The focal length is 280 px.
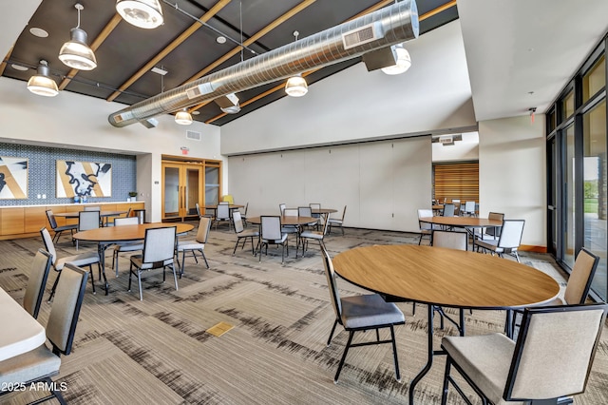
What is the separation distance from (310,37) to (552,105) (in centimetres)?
463

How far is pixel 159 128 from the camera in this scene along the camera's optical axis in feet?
31.7

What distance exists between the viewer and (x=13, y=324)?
1150 millimetres

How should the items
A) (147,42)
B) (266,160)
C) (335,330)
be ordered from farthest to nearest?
(266,160) > (147,42) > (335,330)

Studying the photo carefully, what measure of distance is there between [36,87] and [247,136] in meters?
6.58

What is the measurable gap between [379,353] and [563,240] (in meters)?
4.63

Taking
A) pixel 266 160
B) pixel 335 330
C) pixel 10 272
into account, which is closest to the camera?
pixel 335 330

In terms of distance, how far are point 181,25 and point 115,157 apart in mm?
6382

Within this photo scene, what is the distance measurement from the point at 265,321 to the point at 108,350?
137 cm

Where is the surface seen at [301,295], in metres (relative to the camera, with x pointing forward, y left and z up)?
(3.58, 0.03, -1.20)

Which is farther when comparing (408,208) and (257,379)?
(408,208)

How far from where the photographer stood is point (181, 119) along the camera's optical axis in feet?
23.7

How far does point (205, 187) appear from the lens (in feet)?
38.2

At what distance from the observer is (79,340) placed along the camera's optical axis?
2508 mm

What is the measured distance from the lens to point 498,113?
224 inches

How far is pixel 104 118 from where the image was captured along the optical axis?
330 inches

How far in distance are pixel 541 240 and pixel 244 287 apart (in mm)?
6151

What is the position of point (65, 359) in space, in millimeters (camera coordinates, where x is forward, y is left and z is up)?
(2209, 1915, -1260)

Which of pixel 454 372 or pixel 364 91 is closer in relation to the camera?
pixel 454 372

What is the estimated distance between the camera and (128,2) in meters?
2.67

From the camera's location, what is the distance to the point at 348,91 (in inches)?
332

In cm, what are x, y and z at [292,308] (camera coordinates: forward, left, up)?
(319, 14, -123)

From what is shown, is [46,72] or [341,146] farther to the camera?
[341,146]
